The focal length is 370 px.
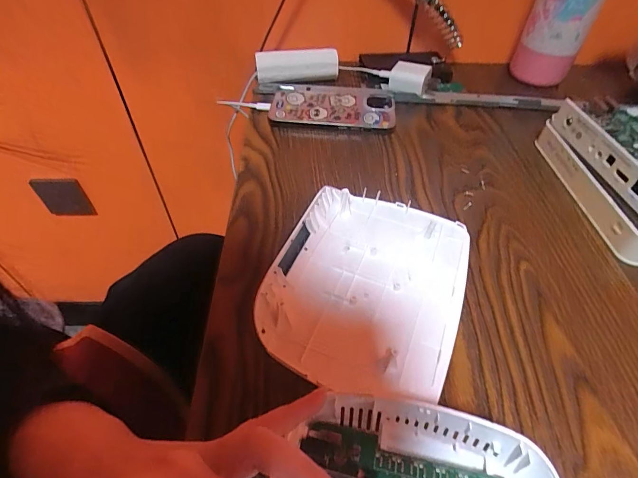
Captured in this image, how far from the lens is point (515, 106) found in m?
0.427

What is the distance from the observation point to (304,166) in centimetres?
36.9

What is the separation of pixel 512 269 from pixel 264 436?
227 mm

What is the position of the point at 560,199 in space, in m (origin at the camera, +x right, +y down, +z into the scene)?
(0.220, -0.036, 0.335)

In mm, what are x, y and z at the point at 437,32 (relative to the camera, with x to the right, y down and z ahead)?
(145, -252, 449)

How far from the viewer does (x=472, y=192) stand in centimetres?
33.8

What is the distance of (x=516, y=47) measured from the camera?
0.465 meters

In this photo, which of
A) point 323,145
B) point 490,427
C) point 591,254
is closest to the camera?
point 490,427

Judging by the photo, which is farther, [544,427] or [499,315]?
[499,315]

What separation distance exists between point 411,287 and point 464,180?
0.137 m

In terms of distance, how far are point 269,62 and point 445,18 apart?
0.689 ft

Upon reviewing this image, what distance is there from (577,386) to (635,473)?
0.155ft

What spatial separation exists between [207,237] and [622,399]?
351 millimetres

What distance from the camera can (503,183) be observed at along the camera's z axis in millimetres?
346

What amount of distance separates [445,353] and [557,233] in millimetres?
159

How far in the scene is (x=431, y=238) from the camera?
0.987 ft

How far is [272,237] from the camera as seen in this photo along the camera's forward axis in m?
0.297

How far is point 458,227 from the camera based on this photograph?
30.6 cm

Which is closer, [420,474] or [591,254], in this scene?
[420,474]

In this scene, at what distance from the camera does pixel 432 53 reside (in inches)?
18.49

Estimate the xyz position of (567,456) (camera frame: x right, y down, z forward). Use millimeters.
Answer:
(137, 120, 203)

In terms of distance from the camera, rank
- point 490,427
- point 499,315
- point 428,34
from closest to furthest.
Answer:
point 490,427
point 499,315
point 428,34

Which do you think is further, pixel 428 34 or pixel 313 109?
pixel 428 34
